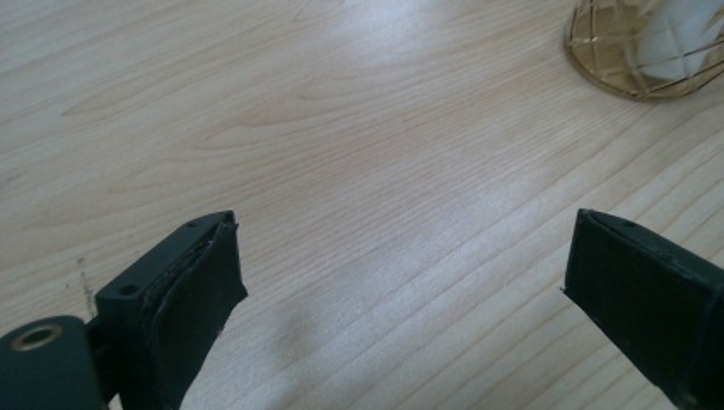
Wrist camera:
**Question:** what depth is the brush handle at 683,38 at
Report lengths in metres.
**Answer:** around 0.145 metres

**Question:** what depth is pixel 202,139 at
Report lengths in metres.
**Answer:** around 0.172 metres

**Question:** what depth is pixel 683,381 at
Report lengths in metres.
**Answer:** around 0.065 metres

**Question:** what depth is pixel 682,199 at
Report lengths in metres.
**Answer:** around 0.151 metres

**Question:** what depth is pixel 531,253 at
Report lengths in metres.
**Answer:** around 0.143 metres

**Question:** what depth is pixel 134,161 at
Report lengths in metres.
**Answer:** around 0.167 metres

